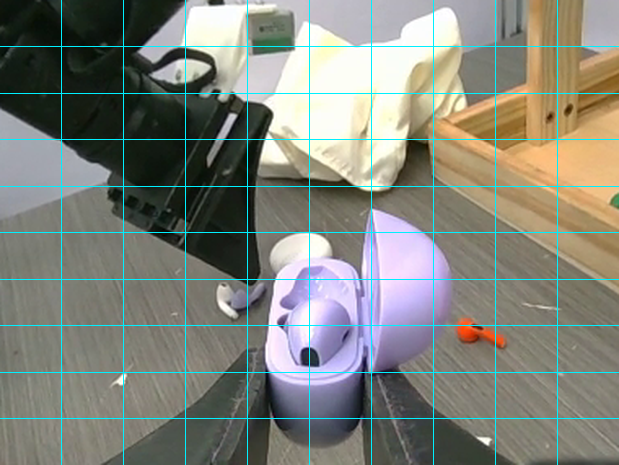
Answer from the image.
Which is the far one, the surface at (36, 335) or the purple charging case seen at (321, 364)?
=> the surface at (36, 335)
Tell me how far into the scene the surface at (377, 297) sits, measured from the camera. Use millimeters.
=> 122mm
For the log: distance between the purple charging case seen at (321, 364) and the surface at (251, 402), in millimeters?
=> 20mm
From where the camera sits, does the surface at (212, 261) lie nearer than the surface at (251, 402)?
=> no
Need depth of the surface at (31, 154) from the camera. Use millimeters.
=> 730mm
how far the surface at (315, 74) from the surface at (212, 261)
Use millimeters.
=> 270mm
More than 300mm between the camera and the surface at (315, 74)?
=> yes
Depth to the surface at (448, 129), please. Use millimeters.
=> 544mm
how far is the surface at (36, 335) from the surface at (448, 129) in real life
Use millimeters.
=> 374mm
